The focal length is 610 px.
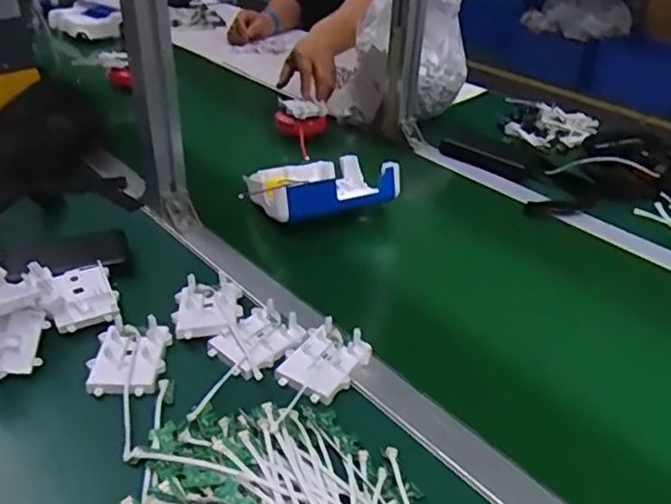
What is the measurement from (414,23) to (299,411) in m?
0.636

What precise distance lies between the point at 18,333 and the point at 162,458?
20.4cm

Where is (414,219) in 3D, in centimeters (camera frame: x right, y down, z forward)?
(15.5, -6.3, 120.3)

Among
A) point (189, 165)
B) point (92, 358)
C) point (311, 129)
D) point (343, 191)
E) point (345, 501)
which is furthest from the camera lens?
point (189, 165)

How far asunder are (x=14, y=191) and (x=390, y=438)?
61.6cm

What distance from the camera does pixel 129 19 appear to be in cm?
63.0

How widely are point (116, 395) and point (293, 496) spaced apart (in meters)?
0.201

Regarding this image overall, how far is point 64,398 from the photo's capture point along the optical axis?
0.548 m

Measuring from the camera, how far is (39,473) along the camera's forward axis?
0.491 meters

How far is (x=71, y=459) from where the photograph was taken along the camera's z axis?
0.499m

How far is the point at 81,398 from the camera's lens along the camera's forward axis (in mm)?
550

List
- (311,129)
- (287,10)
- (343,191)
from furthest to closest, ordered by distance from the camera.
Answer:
(287,10), (311,129), (343,191)

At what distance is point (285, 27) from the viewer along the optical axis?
138.7cm

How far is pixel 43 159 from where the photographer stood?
836 mm

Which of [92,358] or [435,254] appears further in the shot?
[435,254]

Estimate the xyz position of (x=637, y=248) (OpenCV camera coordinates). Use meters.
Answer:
(0.402, -0.004, 0.818)

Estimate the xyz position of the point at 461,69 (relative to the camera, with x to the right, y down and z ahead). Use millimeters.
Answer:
(209, -303, 1020)

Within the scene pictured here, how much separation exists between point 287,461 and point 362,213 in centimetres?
44.6

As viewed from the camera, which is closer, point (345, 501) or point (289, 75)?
point (345, 501)

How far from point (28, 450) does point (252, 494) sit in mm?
205

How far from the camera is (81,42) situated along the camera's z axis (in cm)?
130.5

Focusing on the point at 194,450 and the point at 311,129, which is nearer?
the point at 194,450

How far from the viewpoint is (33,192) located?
2.769 ft
